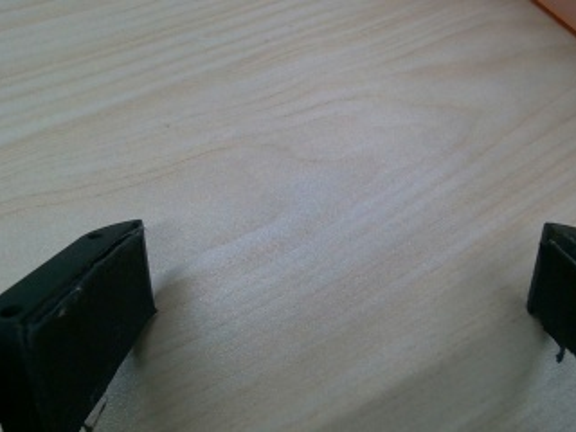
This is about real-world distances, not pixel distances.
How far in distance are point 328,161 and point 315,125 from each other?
0.018m

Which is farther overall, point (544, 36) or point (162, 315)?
point (544, 36)

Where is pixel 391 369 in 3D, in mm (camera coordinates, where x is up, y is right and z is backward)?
(-48, 32, -120)

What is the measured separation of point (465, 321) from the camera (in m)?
0.125

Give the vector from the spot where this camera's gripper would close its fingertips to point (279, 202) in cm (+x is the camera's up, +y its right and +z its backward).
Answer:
(1.3, -1.8, -3.2)

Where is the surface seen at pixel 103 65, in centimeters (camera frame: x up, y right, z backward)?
(6.6, -8.1, -17.5)

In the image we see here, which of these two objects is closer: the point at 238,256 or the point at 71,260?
the point at 71,260

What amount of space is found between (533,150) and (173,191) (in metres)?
0.143

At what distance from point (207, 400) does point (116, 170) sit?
0.298 ft

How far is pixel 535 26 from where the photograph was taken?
0.182 metres

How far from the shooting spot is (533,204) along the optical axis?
14.2 centimetres

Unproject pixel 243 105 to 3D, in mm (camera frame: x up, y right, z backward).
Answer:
(46, -18, -164)

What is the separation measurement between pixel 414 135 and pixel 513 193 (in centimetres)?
4.4

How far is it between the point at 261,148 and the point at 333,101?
0.038 m

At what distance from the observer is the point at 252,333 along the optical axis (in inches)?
4.94

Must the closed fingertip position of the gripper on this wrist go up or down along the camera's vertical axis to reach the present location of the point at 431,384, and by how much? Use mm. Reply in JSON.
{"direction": "down", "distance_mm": 44}

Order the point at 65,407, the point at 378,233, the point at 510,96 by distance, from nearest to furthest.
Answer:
1. the point at 65,407
2. the point at 378,233
3. the point at 510,96

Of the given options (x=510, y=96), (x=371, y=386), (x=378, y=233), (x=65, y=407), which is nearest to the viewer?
(x=65, y=407)

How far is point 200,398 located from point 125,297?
0.161ft

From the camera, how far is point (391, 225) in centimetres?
14.0

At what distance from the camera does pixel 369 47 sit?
0.177 metres

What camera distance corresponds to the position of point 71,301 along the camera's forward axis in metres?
0.071

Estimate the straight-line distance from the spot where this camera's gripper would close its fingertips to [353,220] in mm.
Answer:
30

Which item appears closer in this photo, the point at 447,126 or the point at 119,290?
the point at 119,290

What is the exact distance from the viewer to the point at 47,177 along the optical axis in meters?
0.152

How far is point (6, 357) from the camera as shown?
0.205 feet

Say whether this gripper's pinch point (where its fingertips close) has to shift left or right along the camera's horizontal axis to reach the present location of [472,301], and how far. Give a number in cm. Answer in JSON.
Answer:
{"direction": "right", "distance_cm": 4.7}
